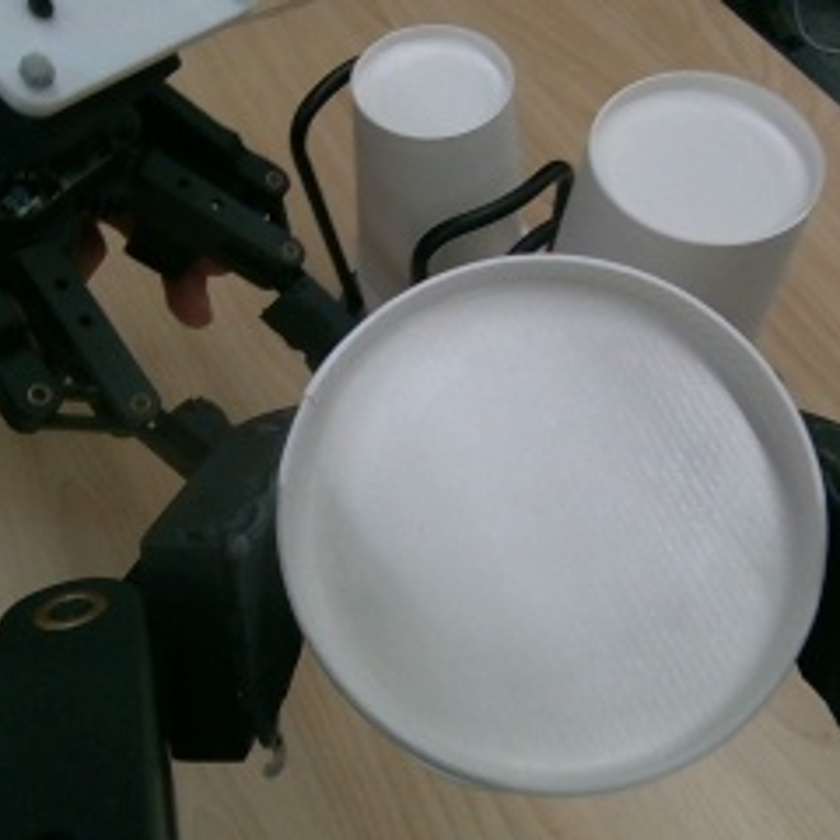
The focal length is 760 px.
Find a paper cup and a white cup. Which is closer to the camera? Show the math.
Paper cup: at (551, 526), depth: about 7.4 cm
White cup: at (439, 166), depth: about 24.9 cm
Depths: 7.4 < 24.9
Answer: paper cup
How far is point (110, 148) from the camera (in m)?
0.19
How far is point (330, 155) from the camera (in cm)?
43.6
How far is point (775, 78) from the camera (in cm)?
46.0
